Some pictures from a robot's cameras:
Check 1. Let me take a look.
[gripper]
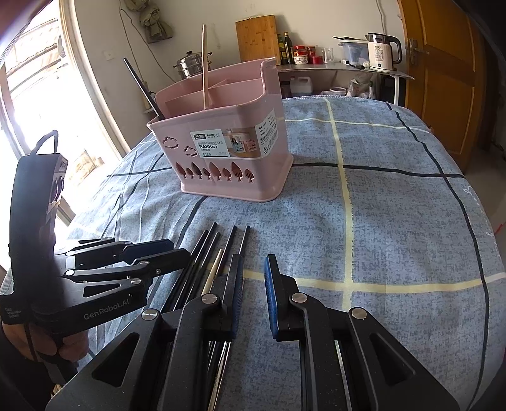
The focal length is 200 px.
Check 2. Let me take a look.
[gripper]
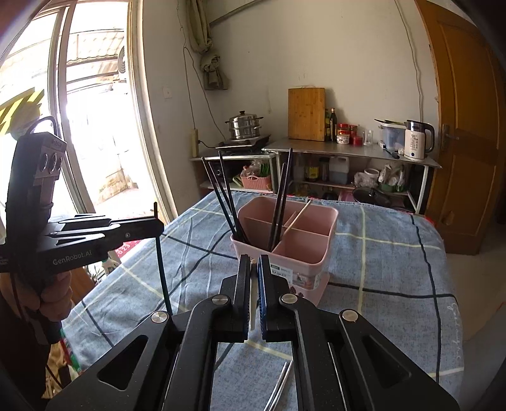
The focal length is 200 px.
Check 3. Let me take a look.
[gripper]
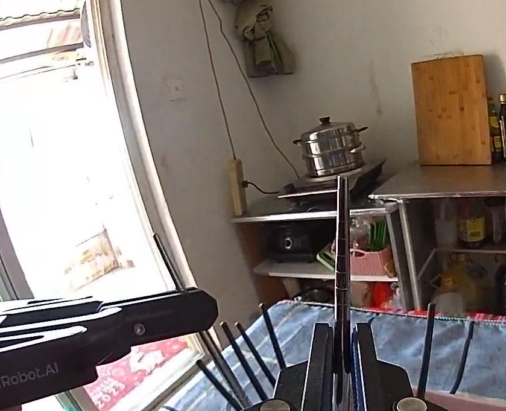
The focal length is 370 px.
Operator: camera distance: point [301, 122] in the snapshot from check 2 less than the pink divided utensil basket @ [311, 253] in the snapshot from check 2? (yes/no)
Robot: No
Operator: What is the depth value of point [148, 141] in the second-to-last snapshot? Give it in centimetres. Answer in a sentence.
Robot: Point [148, 141] in the second-to-last snapshot sits 123.1 centimeters from the camera.
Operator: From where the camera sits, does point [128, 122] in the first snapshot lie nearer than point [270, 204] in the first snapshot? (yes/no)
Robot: No
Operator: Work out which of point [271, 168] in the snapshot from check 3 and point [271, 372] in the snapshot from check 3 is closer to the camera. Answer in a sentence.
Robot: For point [271, 168] in the snapshot from check 3 versus point [271, 372] in the snapshot from check 3, closer to the camera is point [271, 372] in the snapshot from check 3.
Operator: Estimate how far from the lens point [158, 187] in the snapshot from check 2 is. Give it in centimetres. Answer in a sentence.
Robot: The distance from the camera to point [158, 187] in the snapshot from check 2 is 140.1 centimeters.
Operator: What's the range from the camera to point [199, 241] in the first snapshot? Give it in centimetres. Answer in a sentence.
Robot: The camera's distance to point [199, 241] in the first snapshot comes out to 19.2 centimeters.
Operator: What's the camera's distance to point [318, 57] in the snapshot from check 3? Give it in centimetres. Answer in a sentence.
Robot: Measured from the camera, point [318, 57] in the snapshot from check 3 is 163.4 centimeters away.
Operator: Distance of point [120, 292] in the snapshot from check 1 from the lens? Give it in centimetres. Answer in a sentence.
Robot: Point [120, 292] in the snapshot from check 1 has a depth from the camera of 8.5 centimeters.
